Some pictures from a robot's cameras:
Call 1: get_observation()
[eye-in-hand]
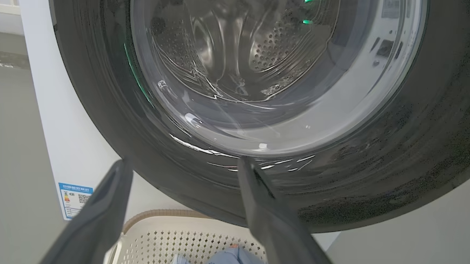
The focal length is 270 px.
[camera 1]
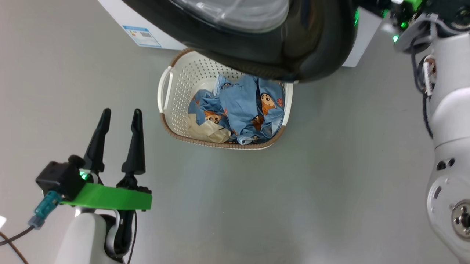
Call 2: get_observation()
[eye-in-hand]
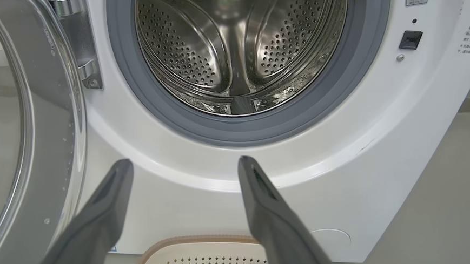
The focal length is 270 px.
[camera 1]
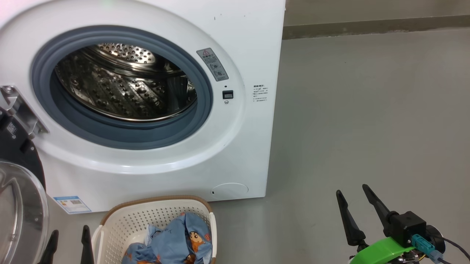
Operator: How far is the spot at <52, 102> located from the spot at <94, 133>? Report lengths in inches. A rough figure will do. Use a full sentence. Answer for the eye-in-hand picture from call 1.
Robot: The Euclidean distance from the spot at <52, 102> to the spot at <94, 133> measures 3 inches.
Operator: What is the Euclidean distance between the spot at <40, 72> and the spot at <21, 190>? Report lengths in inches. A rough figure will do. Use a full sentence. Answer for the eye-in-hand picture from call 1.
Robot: The spot at <40, 72> and the spot at <21, 190> are 15 inches apart.
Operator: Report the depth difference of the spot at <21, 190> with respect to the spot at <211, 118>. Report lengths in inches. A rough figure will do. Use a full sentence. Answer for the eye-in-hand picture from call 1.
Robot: The camera's distance to the spot at <21, 190> is greater than its distance to the spot at <211, 118> by 5 inches.
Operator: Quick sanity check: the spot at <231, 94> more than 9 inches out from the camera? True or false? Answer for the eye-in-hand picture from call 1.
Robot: true
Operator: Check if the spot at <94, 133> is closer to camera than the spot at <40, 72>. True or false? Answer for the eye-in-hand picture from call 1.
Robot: false
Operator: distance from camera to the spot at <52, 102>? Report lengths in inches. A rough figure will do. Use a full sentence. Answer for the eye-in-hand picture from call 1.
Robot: The spot at <52, 102> lies at roughly 14 inches from the camera.
